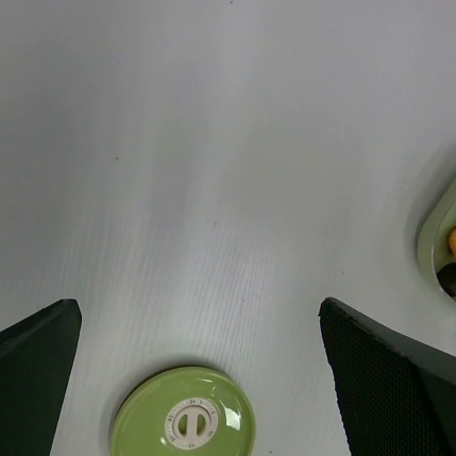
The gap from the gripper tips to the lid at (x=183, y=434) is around 208 millimeters.
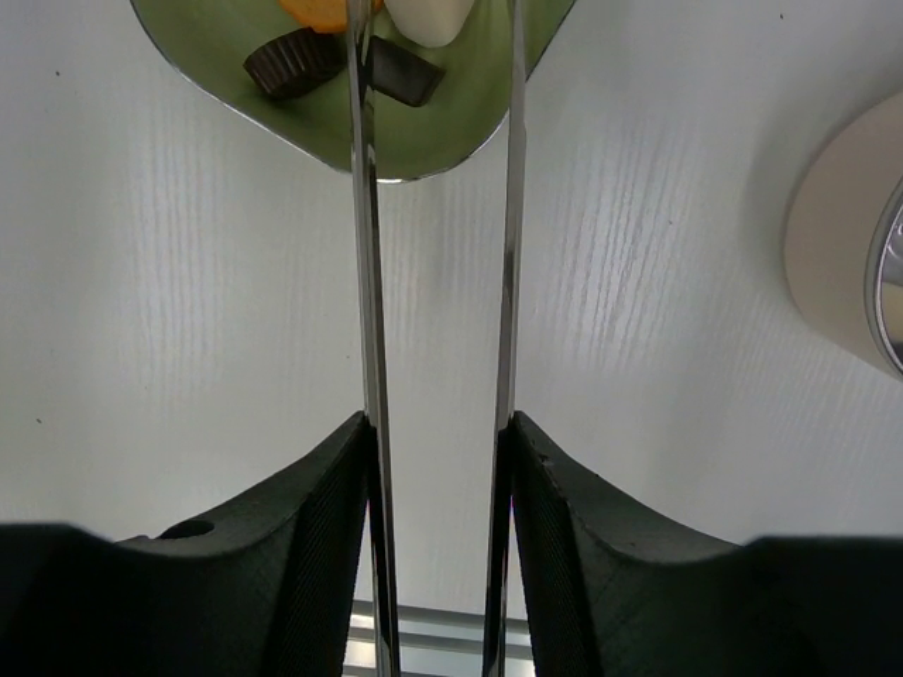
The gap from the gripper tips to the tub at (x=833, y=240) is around 161 millimeters.
